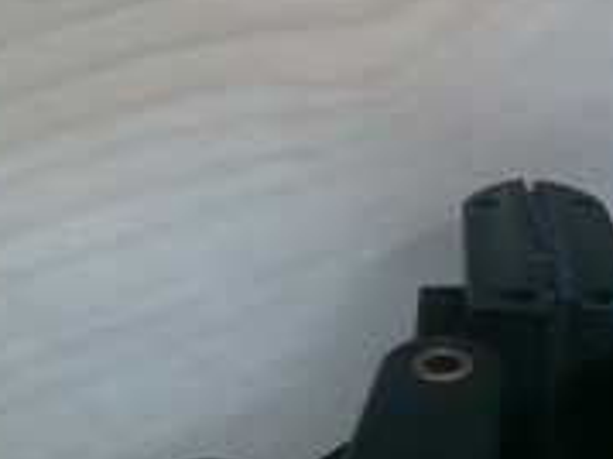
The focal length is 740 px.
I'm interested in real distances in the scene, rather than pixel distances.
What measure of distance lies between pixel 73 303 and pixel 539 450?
8.0 centimetres

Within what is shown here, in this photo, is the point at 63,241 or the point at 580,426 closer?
the point at 580,426

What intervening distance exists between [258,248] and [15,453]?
0.046 meters

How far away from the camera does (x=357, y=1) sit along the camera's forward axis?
14.6 cm

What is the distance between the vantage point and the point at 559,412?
76 mm

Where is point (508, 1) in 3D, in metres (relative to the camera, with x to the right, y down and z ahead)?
(0.040, -0.045, 0.141)

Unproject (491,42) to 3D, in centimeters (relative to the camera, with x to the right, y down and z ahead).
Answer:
(3.5, -3.6, 13.7)

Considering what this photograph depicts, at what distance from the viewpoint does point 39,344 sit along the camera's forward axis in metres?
0.125

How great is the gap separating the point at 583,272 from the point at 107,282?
0.260ft

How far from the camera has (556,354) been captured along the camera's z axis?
7.4 cm

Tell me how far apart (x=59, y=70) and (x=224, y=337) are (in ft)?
0.210

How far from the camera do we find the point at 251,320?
121 mm

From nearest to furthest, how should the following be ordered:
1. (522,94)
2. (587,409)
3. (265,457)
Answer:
(587,409) < (265,457) < (522,94)

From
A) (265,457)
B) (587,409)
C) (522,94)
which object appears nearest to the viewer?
(587,409)

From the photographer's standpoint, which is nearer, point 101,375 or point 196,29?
point 101,375

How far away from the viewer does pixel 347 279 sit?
12.1 cm

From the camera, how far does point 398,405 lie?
0.066 meters

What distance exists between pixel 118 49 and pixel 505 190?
0.281 ft

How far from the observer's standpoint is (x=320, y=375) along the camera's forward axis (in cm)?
11.4

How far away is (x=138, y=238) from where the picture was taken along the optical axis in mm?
131

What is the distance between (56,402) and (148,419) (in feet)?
0.049

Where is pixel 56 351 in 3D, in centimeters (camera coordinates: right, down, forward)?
(-3.7, 1.9, 12.4)

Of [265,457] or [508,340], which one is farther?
[265,457]
